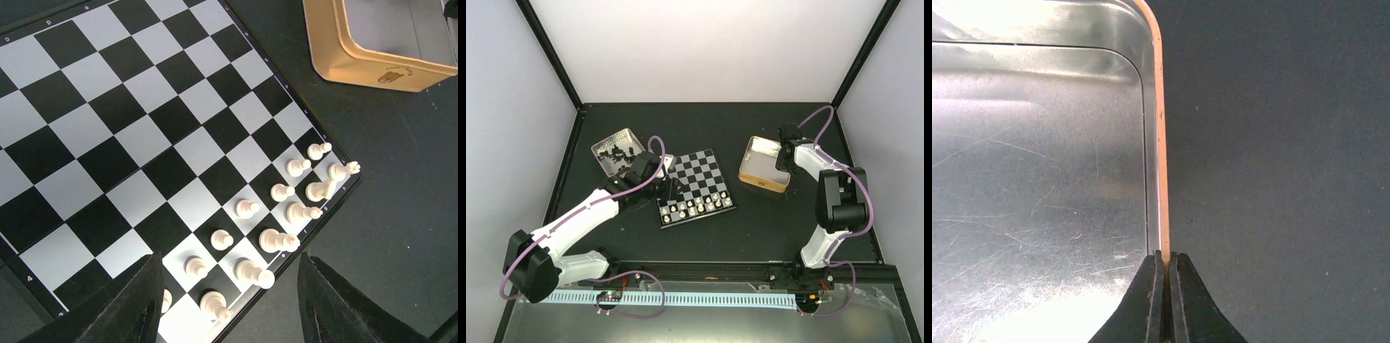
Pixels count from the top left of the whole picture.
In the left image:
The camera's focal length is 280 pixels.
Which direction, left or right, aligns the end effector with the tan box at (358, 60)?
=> right
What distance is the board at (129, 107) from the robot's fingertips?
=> 17.0 cm
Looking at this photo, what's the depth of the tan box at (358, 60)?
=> 27.5 cm
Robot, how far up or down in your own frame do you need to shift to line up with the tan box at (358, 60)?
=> up: 5.4 cm
